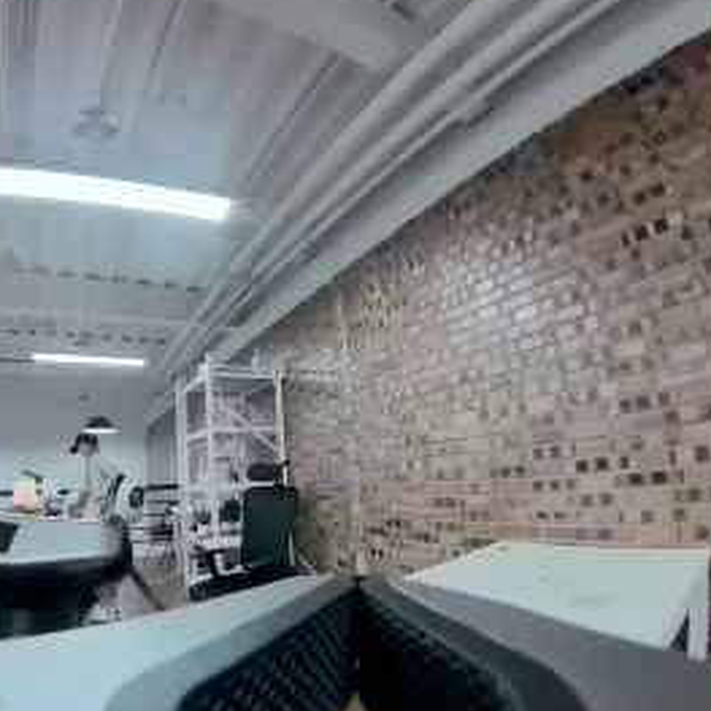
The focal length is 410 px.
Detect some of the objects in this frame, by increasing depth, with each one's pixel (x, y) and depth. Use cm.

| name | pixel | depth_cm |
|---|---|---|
| black office chair | [268, 509] | 248.4 |
| white metal shelf rack | [228, 417] | 298.5 |

